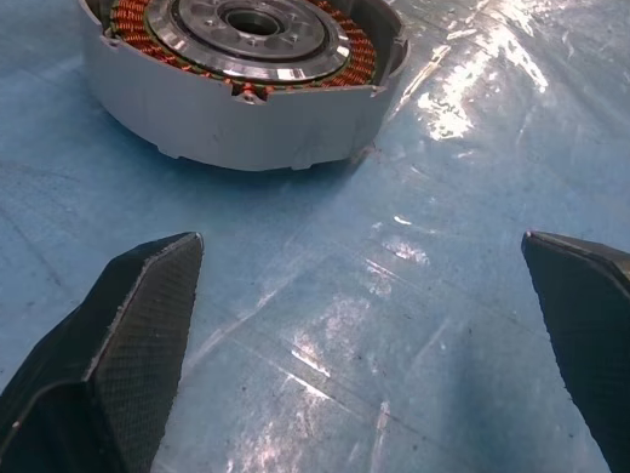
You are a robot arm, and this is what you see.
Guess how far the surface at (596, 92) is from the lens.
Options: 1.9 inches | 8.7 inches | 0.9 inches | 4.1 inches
8.7 inches
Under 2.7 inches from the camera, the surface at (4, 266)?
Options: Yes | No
No
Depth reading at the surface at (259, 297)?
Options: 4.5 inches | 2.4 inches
4.5 inches
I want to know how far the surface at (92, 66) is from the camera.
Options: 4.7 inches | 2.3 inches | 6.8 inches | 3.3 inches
4.7 inches
